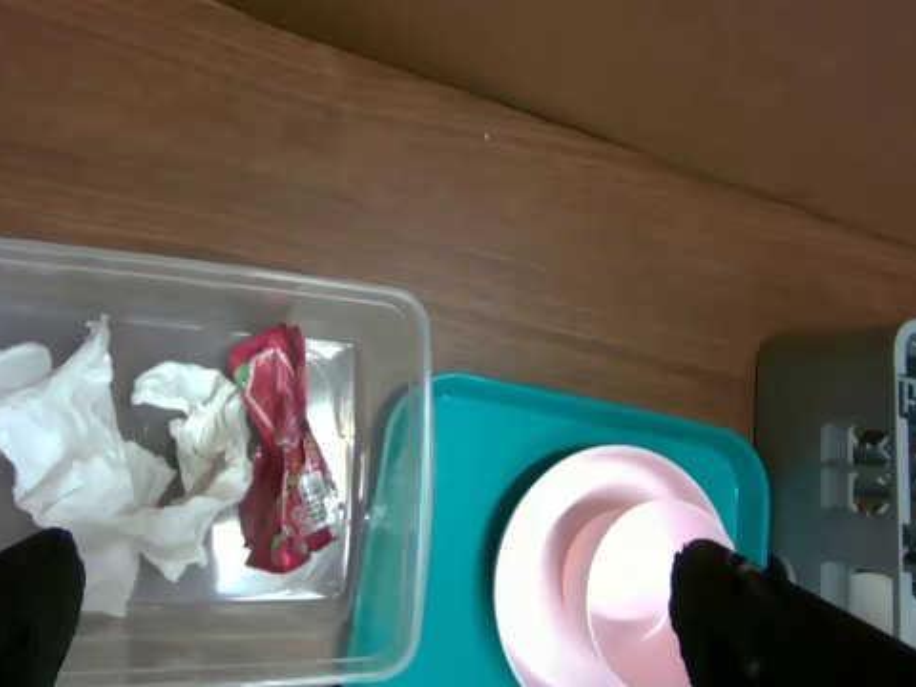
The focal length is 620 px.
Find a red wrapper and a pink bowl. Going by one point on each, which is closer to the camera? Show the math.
Red wrapper: at (291, 502), depth ≈ 34.5 cm
Pink bowl: at (655, 527), depth ≈ 40.2 cm
Comparison: 34.5 < 40.2
Answer: red wrapper
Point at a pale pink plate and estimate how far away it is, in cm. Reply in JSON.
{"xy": [609, 478], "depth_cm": 42.8}
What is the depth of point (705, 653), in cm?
8.7
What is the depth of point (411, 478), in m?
0.309
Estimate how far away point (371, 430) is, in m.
0.399
